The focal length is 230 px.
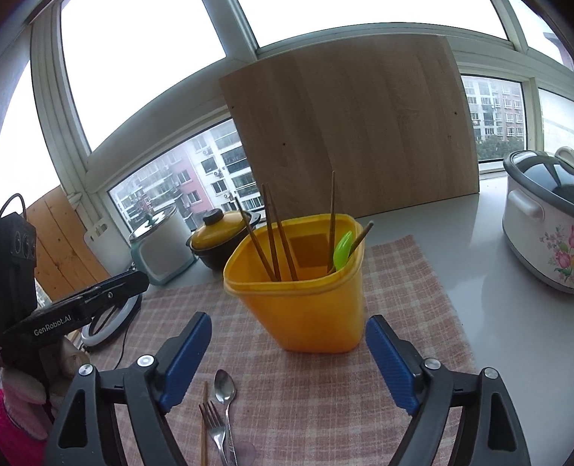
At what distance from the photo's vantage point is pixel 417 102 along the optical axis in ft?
1.269

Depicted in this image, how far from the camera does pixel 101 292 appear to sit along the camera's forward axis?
126mm

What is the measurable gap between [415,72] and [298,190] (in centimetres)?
39.6

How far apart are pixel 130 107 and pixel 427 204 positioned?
86.5cm

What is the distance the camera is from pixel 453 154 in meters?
0.416

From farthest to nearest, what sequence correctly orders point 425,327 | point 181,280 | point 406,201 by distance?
point 181,280, point 406,201, point 425,327

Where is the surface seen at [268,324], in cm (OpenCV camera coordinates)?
(-2.0, 10.2, 24.5)

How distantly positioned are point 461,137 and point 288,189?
0.443 m

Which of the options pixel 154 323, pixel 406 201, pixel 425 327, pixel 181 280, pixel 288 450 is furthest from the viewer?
pixel 181 280

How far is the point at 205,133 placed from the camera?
1.927ft

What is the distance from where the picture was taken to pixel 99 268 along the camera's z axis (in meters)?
0.602

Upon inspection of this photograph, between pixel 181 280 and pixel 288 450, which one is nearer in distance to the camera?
pixel 288 450

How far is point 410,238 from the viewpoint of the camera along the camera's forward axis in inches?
15.15

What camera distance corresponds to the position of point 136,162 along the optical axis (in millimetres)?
579

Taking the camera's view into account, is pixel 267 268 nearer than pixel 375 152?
Yes

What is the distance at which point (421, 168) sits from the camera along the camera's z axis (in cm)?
44.8

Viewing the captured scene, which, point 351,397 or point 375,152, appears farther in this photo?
point 375,152

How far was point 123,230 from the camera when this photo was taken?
733 mm

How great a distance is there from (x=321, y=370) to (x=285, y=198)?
377mm

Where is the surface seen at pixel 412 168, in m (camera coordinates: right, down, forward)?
(0.280, -0.151, 0.452)

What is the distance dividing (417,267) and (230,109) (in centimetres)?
48.6

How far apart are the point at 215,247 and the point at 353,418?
1.289 feet

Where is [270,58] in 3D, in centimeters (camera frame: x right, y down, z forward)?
(-3.4, -37.8, 39.1)
